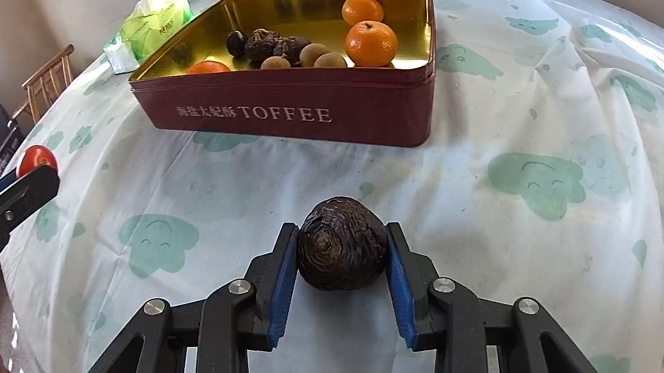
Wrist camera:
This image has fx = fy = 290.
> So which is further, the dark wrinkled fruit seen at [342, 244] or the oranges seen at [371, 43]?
the oranges
